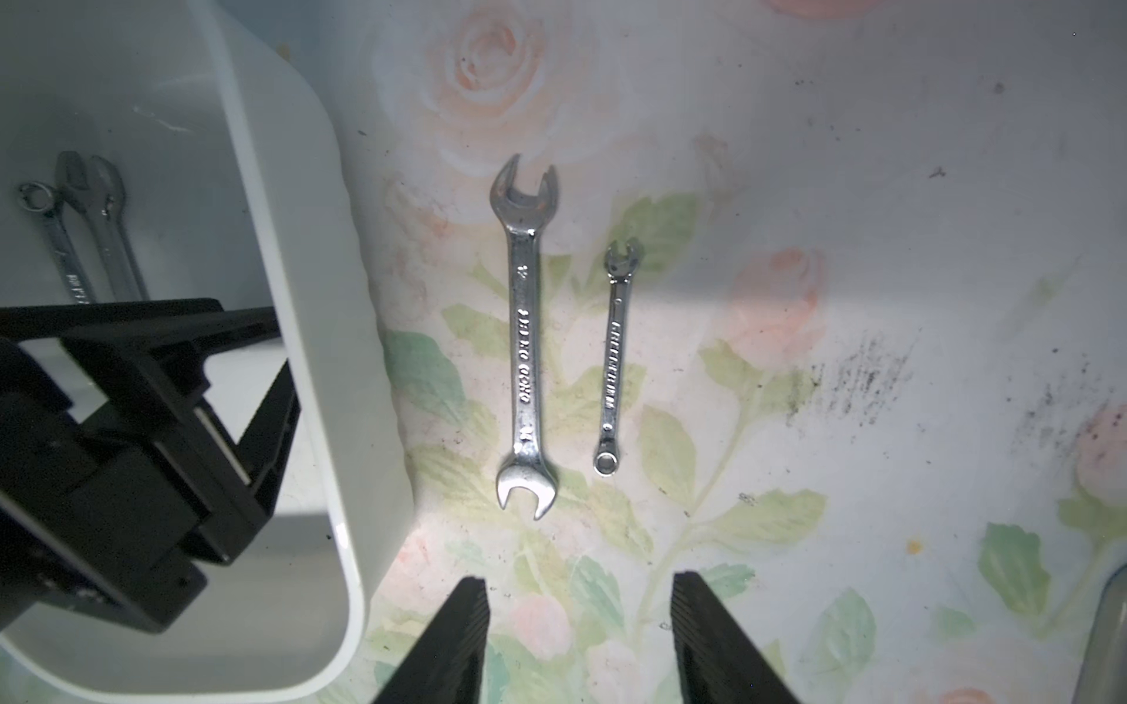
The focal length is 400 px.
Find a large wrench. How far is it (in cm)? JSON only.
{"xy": [525, 341], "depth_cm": 17.7}
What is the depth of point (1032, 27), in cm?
14.3
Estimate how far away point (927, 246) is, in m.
0.160
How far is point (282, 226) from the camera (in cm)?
11.8
